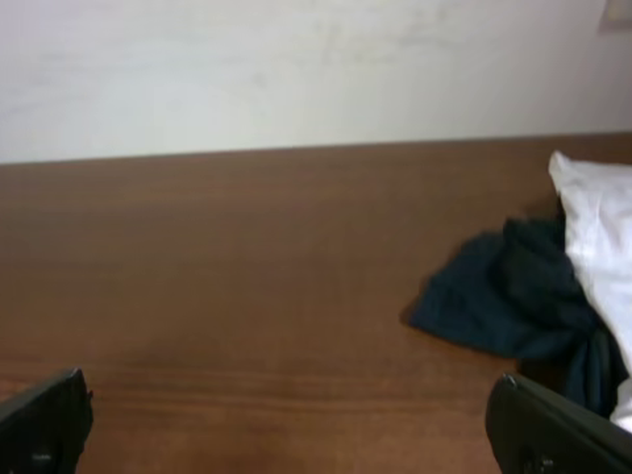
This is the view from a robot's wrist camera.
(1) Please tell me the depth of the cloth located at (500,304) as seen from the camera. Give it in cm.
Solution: Around 31.8 cm
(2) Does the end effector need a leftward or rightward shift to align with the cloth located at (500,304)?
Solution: Right
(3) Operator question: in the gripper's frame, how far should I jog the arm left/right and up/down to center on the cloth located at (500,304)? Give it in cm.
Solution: Right: 15.8 cm and down: 10.8 cm
